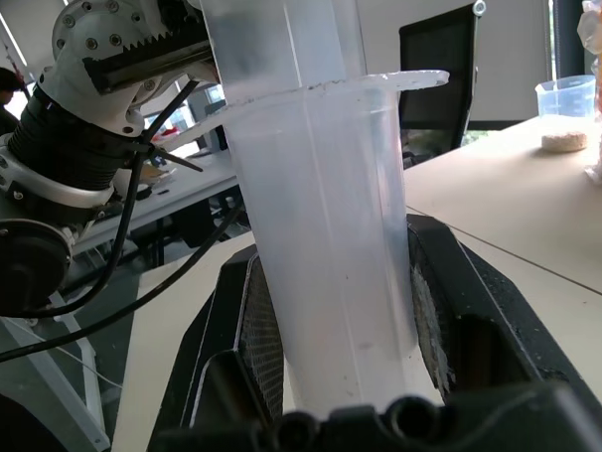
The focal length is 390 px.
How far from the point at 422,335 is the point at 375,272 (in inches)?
0.69

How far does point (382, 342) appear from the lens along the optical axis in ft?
0.271

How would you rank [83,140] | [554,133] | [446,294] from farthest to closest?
[554,133], [83,140], [446,294]

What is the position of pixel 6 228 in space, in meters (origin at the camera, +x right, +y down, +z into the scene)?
(-0.166, 0.002, 0.220)

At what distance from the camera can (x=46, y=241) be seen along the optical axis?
0.757ft

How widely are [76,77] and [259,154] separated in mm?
164

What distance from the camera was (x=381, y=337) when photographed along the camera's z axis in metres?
0.082

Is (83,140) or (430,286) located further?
(83,140)

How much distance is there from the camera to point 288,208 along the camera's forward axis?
74 mm

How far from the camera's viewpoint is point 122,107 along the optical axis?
205 mm

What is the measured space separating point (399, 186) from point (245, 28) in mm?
41

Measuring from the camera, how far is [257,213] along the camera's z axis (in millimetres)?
78

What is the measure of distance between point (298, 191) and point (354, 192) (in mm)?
10

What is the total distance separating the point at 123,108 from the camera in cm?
20.6

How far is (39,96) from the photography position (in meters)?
0.203

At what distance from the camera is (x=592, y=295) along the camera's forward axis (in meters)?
0.282

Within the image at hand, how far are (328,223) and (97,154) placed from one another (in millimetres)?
197

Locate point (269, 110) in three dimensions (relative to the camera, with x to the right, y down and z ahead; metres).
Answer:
(-0.005, -0.020, 0.069)

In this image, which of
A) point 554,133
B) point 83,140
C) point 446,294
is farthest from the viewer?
point 554,133

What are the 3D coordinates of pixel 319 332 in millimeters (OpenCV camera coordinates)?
(4, 22, 83)

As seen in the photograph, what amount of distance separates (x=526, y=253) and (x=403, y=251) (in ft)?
1.071

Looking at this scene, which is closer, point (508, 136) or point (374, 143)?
point (374, 143)
